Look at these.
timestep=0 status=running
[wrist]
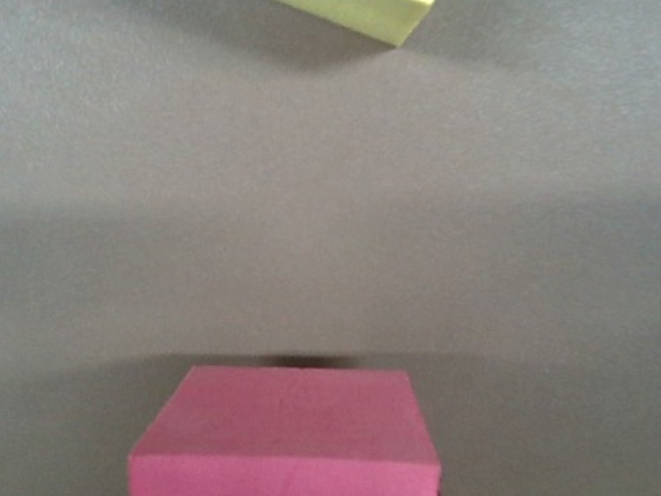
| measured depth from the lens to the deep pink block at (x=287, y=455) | 119 mm |
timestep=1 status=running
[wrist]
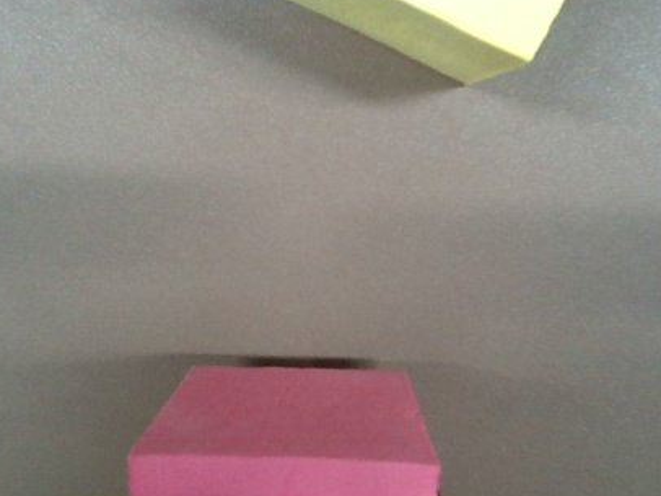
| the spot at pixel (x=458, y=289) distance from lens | 189 mm |
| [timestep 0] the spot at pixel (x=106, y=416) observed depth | 206 mm |
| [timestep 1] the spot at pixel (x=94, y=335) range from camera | 192 mm |
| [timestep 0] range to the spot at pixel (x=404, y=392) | 157 mm |
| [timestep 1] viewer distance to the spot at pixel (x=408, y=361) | 193 mm |
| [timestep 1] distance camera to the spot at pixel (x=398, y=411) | 143 mm |
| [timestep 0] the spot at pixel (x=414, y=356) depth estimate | 204 mm |
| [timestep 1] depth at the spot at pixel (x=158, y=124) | 181 mm |
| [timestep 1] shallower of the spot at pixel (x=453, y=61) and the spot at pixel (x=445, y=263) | the spot at pixel (x=453, y=61) |
